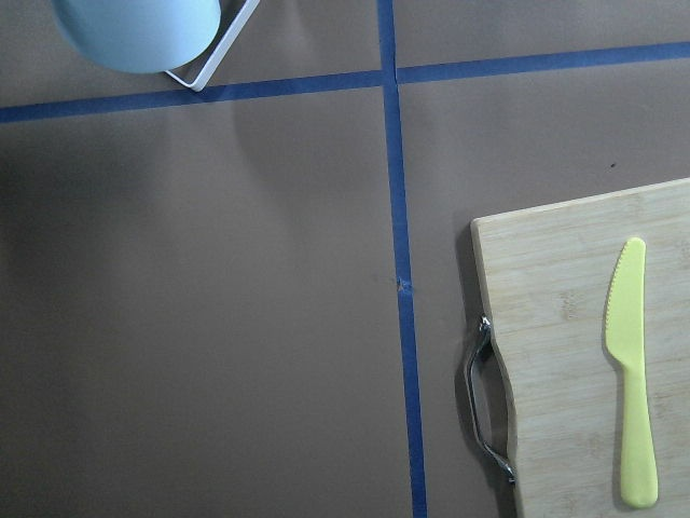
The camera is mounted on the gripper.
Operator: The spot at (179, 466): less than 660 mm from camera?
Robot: Yes
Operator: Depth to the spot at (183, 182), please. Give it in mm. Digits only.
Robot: 317
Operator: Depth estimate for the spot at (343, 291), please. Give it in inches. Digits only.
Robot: 12.7
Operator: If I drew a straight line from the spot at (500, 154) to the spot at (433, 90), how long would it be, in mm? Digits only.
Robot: 57
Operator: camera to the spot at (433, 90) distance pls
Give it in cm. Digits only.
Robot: 30.8
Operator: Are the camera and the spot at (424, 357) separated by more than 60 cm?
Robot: No
